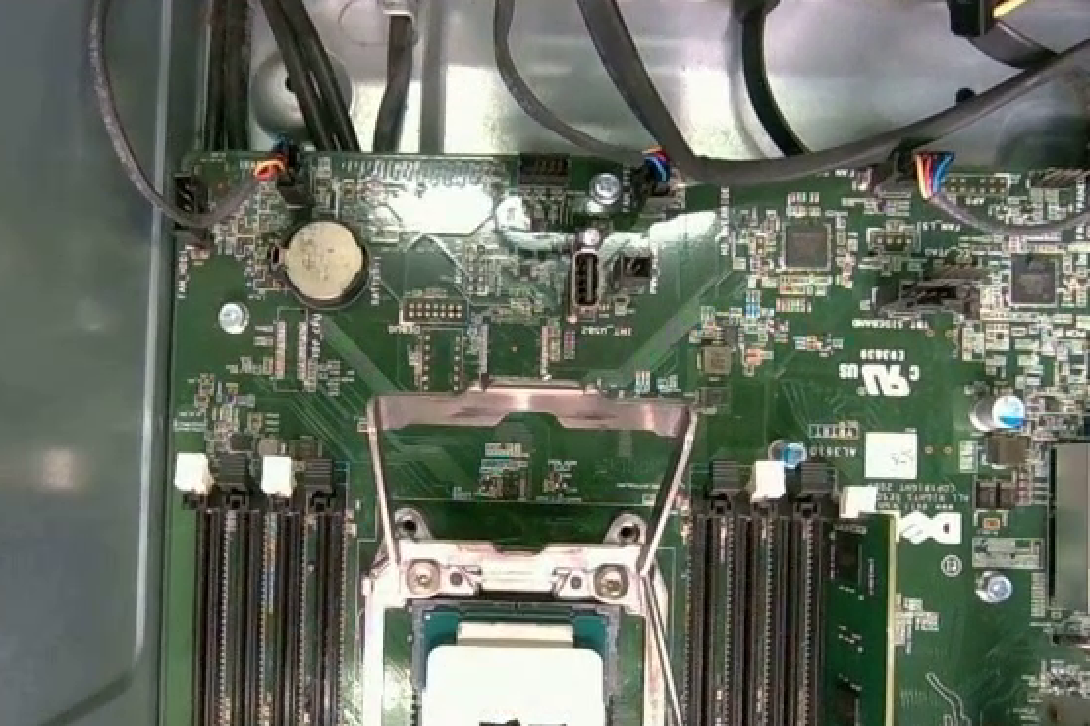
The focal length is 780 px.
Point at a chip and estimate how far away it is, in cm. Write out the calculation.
Position in the image: (1034, 271)
Edge pixels: (1033, 302), (1036, 255)
Apparent span = √((1036 − 1033)² + (302 − 255)²) = 47 px
True span ≈ 1.2 cm
Depth = focal length × true span ÷ apparent span = 780 × 1.2 ÷ 47 = 19.9 cm
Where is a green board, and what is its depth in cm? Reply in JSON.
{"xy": [745, 314], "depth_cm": 19.7}
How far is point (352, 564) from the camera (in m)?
0.196
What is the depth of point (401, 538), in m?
0.194
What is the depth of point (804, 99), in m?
0.212
